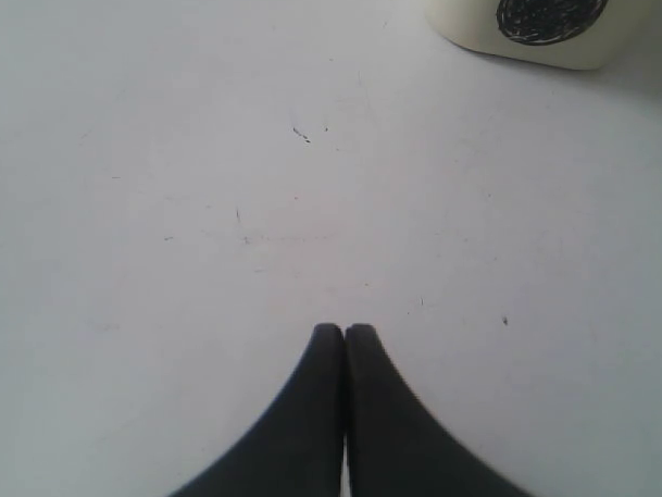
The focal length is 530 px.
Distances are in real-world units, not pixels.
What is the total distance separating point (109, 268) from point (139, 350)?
4.8 cm

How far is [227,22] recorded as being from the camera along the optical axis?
40.2 centimetres

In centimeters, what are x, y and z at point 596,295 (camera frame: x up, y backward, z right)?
(-2.6, -30.9, 15.2)

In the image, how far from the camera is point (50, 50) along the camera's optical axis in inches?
13.79

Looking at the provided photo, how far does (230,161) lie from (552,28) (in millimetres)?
266

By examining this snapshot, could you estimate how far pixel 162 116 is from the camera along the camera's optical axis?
331mm

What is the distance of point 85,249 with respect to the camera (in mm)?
262

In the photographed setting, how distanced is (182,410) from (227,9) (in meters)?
0.32

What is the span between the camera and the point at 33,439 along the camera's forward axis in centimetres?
20.4

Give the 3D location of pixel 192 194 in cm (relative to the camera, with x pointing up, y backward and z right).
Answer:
(3.0, -29.7, -7.7)

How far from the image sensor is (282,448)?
0.07 meters

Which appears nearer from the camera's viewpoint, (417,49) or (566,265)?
(566,265)

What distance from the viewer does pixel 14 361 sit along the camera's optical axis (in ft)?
0.72

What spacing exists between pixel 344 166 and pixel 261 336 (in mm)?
130

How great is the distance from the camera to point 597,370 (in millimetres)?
278

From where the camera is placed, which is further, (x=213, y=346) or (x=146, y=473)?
(x=213, y=346)

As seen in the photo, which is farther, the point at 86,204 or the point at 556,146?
the point at 556,146

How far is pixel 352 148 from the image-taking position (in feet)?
1.13

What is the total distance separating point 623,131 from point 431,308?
24.3cm

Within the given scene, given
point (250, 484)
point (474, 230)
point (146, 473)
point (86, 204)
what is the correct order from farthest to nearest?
point (474, 230) > point (86, 204) > point (146, 473) > point (250, 484)

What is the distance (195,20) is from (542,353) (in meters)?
0.33

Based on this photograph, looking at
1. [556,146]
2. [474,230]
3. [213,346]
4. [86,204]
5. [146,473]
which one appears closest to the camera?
[146,473]

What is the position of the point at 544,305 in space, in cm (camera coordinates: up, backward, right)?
(-3.1, -29.7, 11.7)
